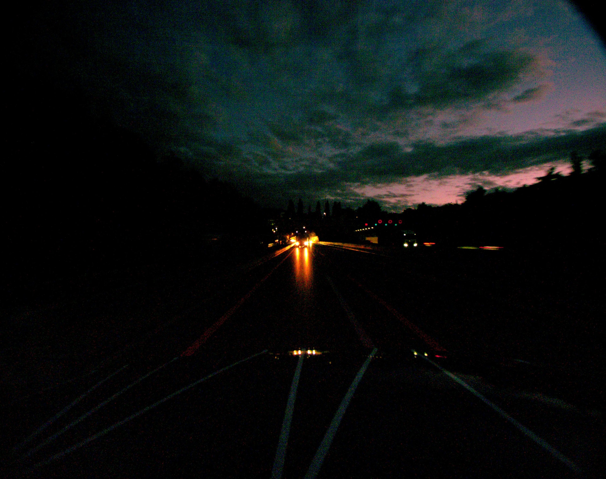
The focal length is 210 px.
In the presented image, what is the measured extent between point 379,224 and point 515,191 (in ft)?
115

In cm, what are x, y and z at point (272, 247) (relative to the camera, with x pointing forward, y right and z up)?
(4371, -649, -110)

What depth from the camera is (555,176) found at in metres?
40.1

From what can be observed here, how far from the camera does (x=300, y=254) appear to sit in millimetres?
23069

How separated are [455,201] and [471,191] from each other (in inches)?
350

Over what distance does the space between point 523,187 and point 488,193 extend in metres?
7.28

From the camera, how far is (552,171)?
42.3 meters

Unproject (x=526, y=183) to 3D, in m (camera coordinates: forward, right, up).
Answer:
(48.46, 50.62, 13.36)

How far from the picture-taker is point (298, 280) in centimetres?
874

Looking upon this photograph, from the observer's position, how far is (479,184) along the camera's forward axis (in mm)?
56823

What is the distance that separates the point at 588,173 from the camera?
32.8 m

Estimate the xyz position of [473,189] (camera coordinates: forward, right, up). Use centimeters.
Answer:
(5726, 4553, 1414)

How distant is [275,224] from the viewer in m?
76.2

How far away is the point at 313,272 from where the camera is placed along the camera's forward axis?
432 inches

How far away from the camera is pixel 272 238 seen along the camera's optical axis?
53144mm
